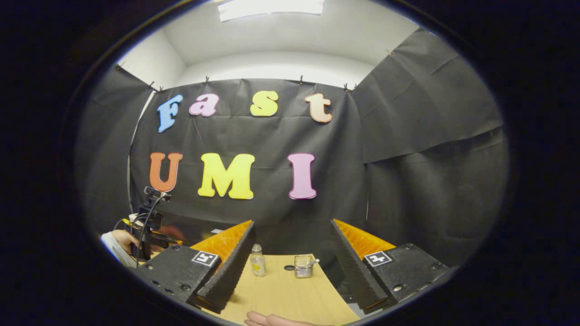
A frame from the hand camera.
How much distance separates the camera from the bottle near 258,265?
42.9 centimeters, roughly.
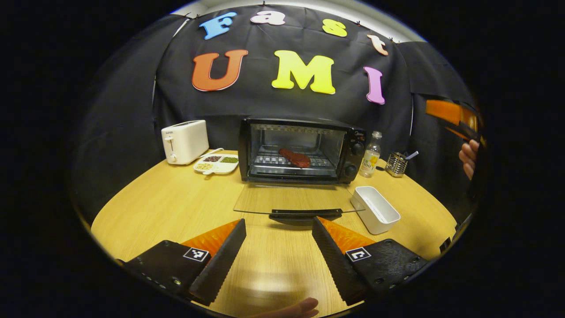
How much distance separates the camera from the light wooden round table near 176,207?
26.4 centimeters, roughly.
